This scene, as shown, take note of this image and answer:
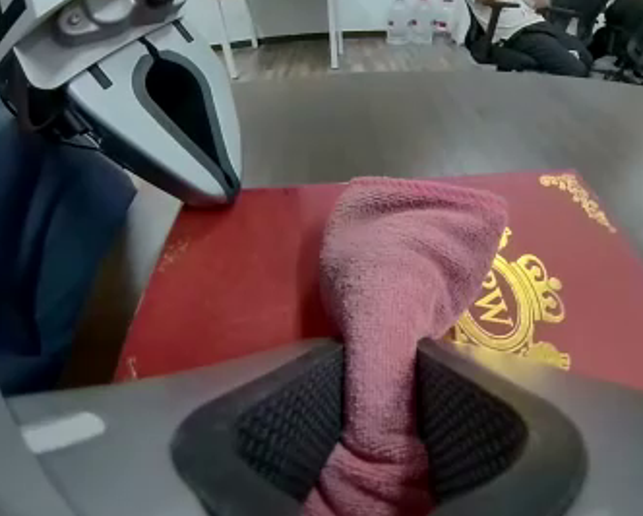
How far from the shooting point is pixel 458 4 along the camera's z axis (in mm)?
2006

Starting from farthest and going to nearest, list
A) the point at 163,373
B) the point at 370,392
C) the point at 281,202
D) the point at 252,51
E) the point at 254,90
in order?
the point at 252,51 > the point at 254,90 > the point at 281,202 > the point at 163,373 > the point at 370,392

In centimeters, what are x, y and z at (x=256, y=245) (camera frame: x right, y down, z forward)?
(-3.5, -0.6, 16.2)

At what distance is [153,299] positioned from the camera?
14.7cm

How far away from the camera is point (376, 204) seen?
0.382 ft

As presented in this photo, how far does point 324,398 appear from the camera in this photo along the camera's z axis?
9.5cm

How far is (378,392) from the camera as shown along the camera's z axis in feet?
0.319

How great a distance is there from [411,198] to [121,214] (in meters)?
0.268

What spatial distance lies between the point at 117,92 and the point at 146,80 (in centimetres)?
2.2

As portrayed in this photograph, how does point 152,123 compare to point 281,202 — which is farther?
point 281,202

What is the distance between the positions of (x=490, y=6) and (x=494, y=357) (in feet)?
5.914

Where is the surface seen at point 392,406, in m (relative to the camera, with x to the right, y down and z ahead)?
(0.022, 0.052, 0.097)

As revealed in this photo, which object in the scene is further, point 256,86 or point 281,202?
point 256,86

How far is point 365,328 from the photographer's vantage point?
4.07 inches

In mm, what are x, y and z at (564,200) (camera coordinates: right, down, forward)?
(151, -30, 141)

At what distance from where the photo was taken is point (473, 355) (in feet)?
0.287

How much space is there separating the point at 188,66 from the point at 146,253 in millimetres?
147

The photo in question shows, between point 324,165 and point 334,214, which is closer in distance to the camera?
point 334,214

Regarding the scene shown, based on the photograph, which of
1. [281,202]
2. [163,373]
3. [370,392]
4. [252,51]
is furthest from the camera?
[252,51]

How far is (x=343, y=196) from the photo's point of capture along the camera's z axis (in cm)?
12.3

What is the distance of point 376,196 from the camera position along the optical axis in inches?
4.58

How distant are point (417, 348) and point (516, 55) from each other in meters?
1.836

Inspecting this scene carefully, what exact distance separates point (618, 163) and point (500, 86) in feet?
0.681
